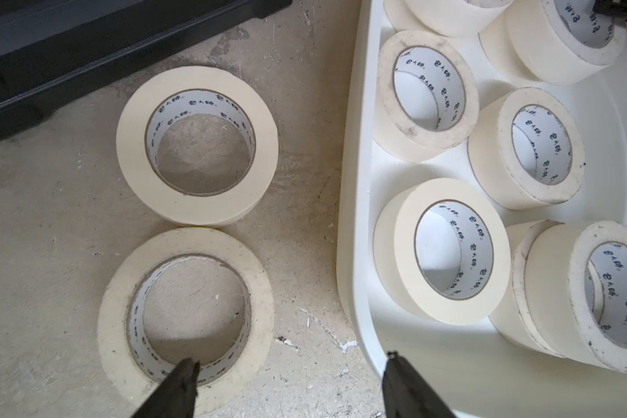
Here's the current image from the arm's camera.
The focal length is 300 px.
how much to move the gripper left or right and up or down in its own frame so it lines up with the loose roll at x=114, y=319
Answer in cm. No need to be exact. 12 centimetres to the left / 6 centimetres down
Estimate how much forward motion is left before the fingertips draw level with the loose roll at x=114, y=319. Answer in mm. 77 millimetres
